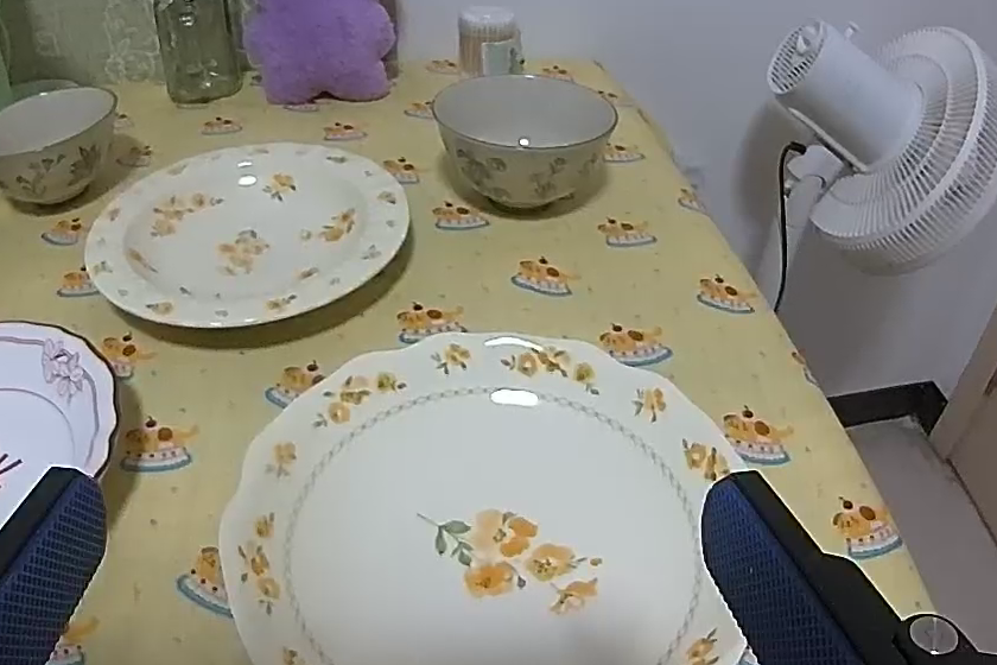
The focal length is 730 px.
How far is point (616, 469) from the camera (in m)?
0.306
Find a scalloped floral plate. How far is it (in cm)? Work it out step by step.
Pixel: (239, 234)
Edge pixels: (86, 262), (407, 209)
Size in the image = √((407 − 86)² + (262 − 209)²) = 325 px
Actual size ≈ 20.0 cm
Depth = focal length × actual size / size in the image = 730 × 20.0 / 325 = 44.9 cm
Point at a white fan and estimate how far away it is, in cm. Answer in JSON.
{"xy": [918, 121], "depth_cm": 59.1}
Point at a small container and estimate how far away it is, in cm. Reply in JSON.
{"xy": [199, 36], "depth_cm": 64.4}
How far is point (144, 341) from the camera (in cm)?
40.4
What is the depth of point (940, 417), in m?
1.113
